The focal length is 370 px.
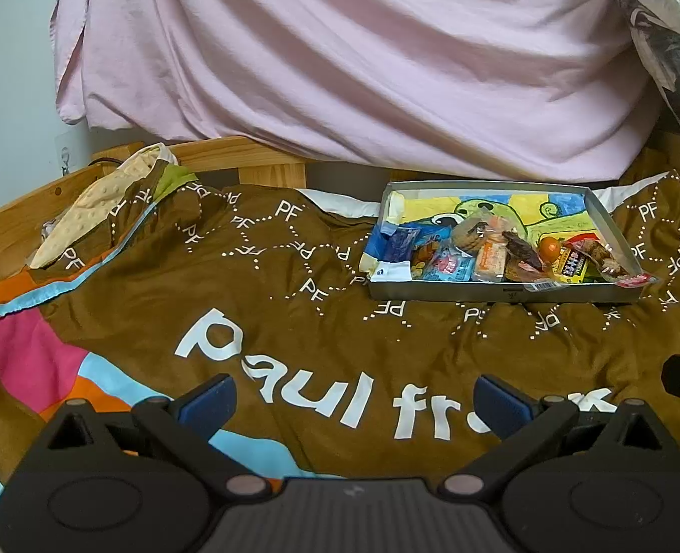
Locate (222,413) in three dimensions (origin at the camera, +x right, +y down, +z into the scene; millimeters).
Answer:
(-42, 48, 121)

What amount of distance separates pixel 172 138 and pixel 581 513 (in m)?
0.759

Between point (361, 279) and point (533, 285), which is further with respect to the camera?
point (361, 279)

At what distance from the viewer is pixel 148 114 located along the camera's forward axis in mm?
585

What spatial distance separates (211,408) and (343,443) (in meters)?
0.162

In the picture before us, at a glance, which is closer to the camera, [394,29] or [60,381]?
[60,381]

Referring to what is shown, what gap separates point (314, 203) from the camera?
57.8cm

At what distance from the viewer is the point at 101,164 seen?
58.9 centimetres

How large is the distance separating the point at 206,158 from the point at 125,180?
0.580 feet

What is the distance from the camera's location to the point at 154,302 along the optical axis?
0.348 m

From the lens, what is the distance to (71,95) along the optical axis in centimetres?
50.4

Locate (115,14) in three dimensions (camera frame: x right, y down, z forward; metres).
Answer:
(-0.419, -0.484, 0.460)

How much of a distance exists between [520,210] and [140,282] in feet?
1.820

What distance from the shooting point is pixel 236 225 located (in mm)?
500

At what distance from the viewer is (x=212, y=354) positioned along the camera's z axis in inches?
11.84

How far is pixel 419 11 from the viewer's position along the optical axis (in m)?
0.481

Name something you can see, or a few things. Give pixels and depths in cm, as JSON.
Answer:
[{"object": "brown quilt", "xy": [301, 340], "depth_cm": 38.5}, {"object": "shallow grey box", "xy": [502, 290], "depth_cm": 39.5}, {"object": "pink sheet", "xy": [352, 49], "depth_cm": 51.5}, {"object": "wrapped orange-and-white bar", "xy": [490, 259], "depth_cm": 42.8}, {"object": "blue packet", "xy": [399, 244], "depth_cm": 49.7}]

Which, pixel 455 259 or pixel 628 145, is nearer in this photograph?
pixel 455 259
